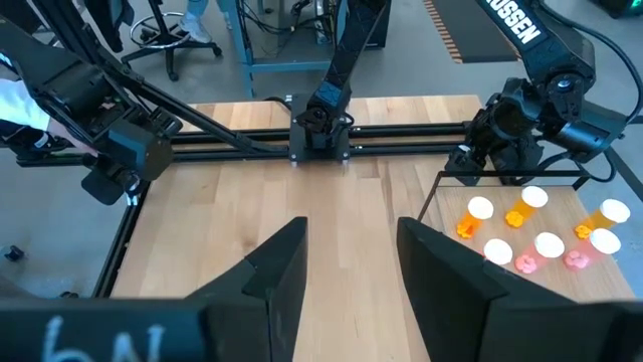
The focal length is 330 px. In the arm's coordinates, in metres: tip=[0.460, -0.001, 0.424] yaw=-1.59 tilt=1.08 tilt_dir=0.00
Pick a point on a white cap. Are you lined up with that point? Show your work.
White cap: at (550, 246)
Where the gripper would land if it went straight down: below the picture
Error right in the picture: about 0.227 m
Error up in the picture: about 0.110 m
Picture right, in the arm's axes = (cos(yaw), sin(yaw)) = (cos(-1.59), sin(-1.59)) = (-0.019, -1.000)
Picture up, in the arm's axes = (-sin(yaw), cos(yaw)) = (1.000, -0.019)
Move = error right * picture right + error up * picture up = 0.227 * (-0.019, -1.000) + 0.110 * (1.000, -0.019) = (0.106, -0.229) m
Target = tip + move = (0.460, -0.001) + (0.106, -0.229) = (0.566, -0.230) m
Length of the move = sqrt(0.106^2 + (-0.229)^2) = 0.252 m
Lined up (within 0.02 m)? 0.252 >= 0.02, so no
